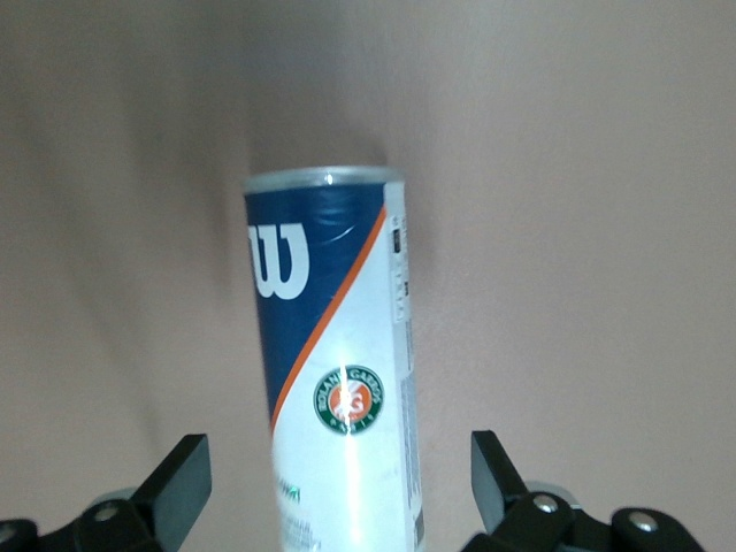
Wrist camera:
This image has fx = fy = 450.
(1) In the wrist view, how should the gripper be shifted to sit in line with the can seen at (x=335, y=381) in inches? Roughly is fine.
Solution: left 0 in; up 1 in
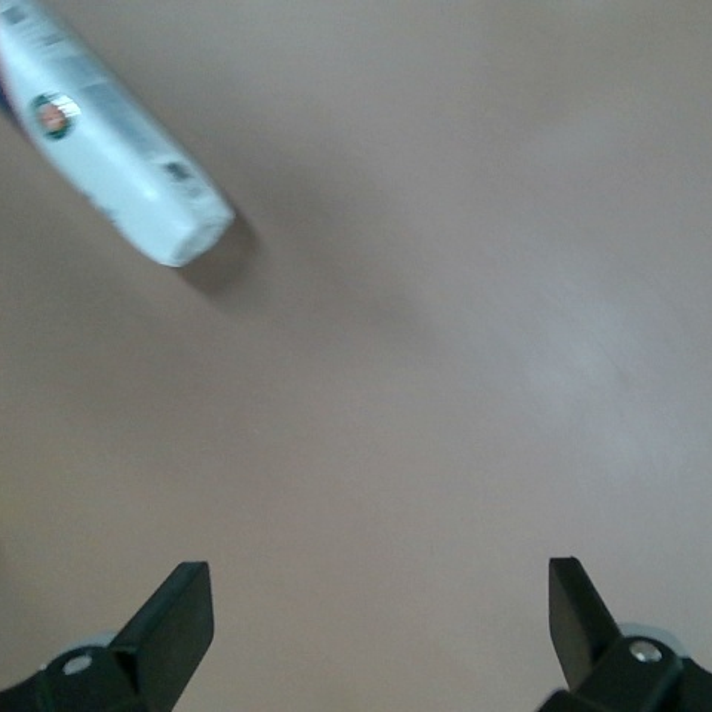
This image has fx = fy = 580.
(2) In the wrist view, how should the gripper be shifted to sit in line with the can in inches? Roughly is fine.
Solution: left 8 in; up 7 in
